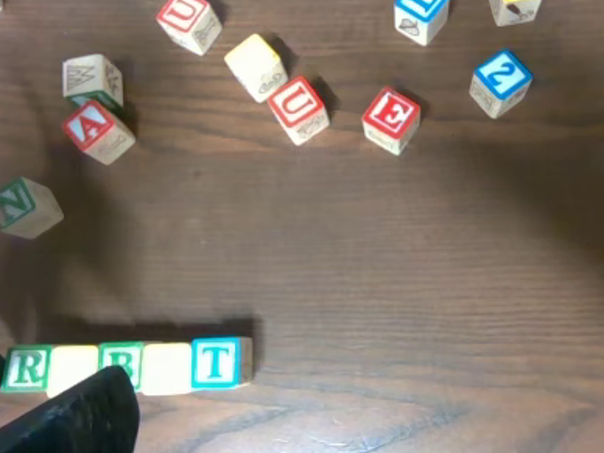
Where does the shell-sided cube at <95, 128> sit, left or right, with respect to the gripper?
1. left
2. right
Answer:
1
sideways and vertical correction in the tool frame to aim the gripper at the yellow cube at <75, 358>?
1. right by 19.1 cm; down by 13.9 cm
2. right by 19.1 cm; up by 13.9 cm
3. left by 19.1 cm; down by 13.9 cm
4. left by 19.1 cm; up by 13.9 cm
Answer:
3
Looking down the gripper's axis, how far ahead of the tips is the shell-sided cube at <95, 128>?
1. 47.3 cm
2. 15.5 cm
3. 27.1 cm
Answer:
3
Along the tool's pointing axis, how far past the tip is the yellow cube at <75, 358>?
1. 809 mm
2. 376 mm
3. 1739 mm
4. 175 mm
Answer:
4
